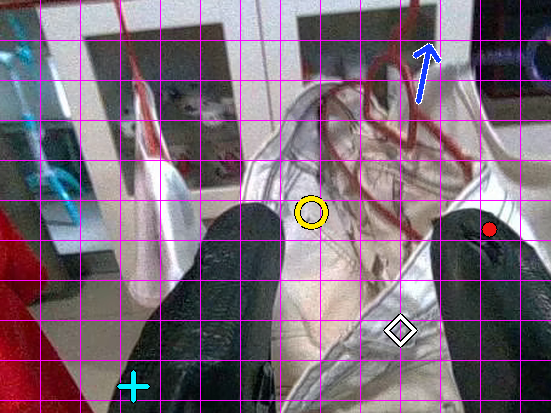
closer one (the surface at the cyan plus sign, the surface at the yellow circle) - the surface at the cyan plus sign
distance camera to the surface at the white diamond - 255 mm
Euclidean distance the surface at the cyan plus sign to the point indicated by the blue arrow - 850 mm
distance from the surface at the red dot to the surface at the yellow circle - 353 mm
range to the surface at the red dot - 82 mm
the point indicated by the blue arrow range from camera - 810 mm
